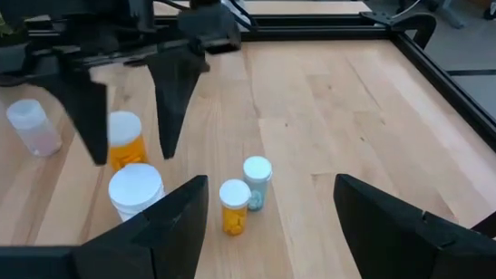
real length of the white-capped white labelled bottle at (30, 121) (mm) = 65
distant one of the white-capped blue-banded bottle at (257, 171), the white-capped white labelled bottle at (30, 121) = white-capped white labelled bottle
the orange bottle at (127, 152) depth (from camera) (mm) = 291
